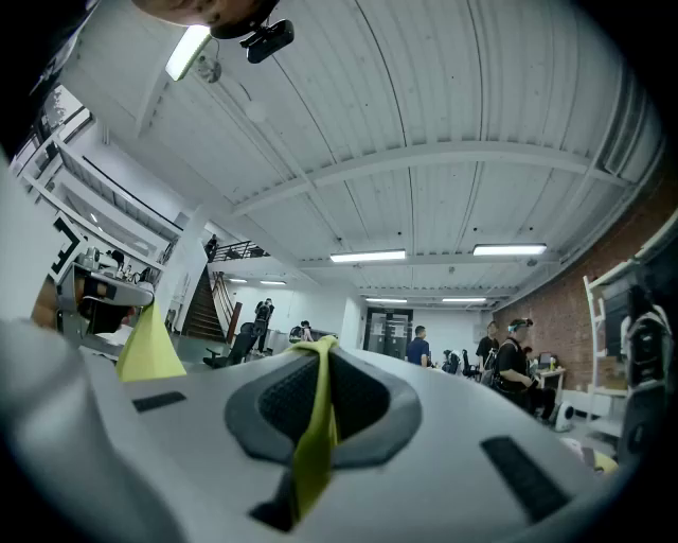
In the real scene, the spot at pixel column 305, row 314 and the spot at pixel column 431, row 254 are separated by 3.63 meters, point to point.
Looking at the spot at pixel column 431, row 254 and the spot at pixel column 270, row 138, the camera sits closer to the spot at pixel column 270, row 138.
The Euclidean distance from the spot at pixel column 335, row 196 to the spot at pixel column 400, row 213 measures 0.91 meters.
